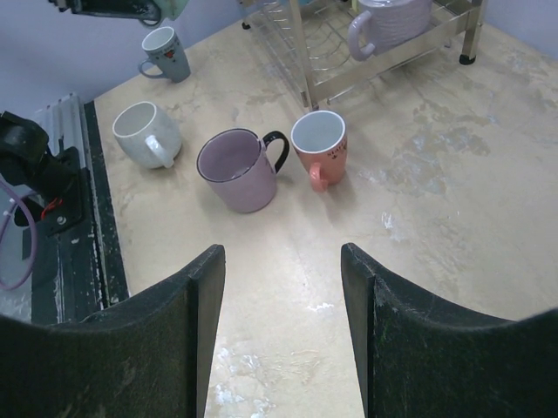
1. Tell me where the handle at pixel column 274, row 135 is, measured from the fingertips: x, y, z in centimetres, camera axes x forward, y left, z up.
30.3, 1.3, 11.9
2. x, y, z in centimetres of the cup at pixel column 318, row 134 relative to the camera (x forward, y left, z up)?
44.9, -4.4, 10.4
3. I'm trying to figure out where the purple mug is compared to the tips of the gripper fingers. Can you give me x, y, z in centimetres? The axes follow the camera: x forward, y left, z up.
34.7, 7.4, 8.9
